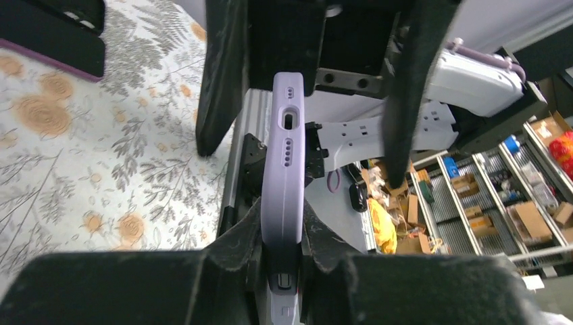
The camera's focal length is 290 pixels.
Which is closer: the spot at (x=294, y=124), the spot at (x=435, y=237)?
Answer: The spot at (x=294, y=124) is nearer the lens.
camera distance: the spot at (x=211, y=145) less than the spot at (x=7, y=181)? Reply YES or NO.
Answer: YES
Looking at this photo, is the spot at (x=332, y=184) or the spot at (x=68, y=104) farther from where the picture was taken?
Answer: The spot at (x=332, y=184).
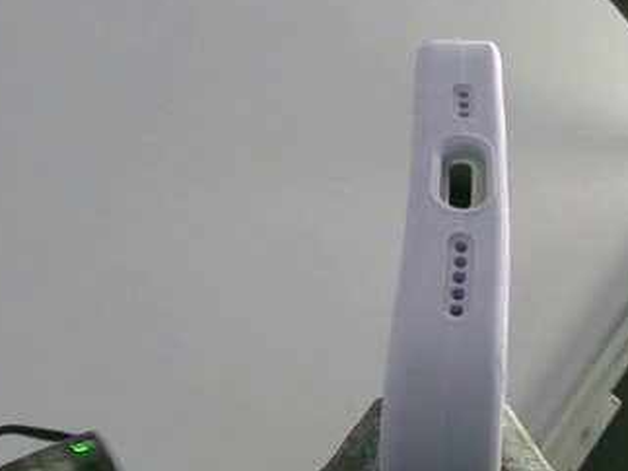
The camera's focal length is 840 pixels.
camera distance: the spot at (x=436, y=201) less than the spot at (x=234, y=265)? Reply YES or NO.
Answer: YES
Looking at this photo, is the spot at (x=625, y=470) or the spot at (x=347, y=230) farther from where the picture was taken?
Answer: The spot at (x=625, y=470).
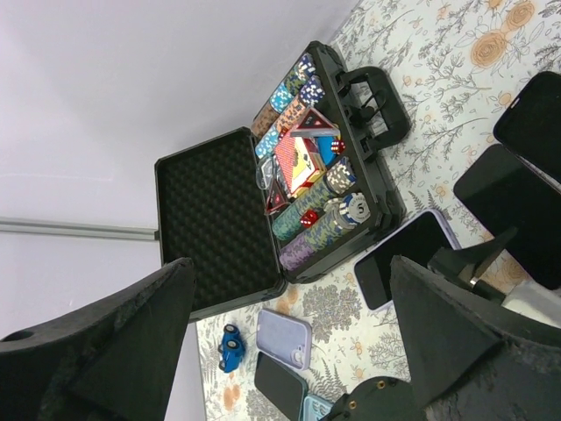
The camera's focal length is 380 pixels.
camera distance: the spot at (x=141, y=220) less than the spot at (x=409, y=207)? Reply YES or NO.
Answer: NO
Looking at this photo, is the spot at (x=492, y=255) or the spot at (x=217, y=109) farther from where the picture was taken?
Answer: The spot at (x=217, y=109).
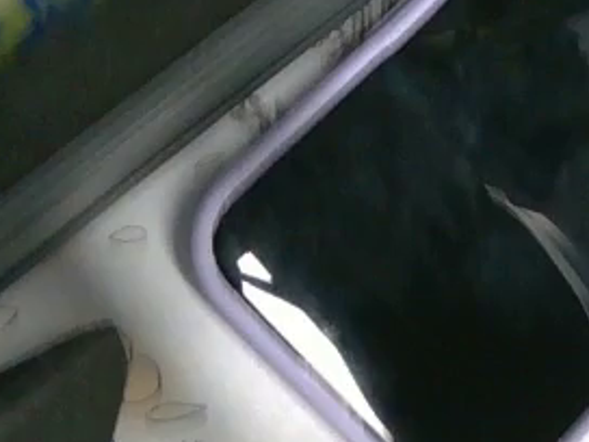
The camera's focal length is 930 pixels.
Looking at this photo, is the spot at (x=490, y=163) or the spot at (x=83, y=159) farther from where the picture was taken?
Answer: The spot at (x=490, y=163).
